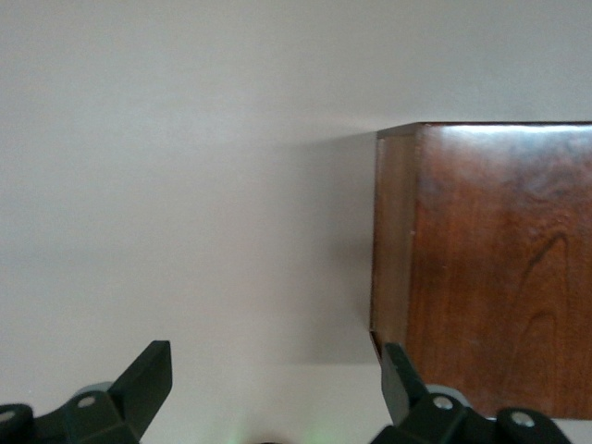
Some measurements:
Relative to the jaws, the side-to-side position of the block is 20.8 cm right.
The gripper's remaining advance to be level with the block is 22.2 cm.
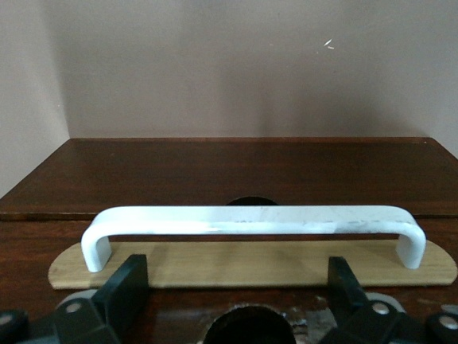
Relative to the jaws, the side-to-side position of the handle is 5.1 cm left.
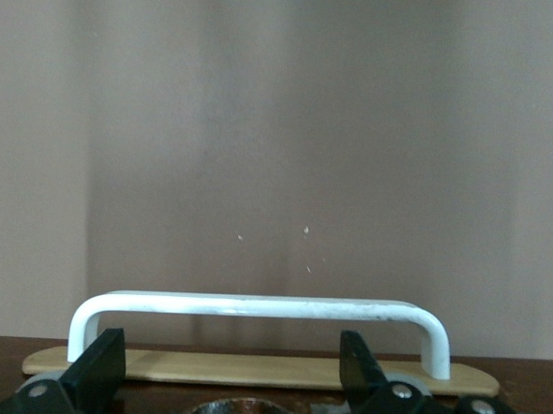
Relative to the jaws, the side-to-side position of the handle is 5.4 cm left.
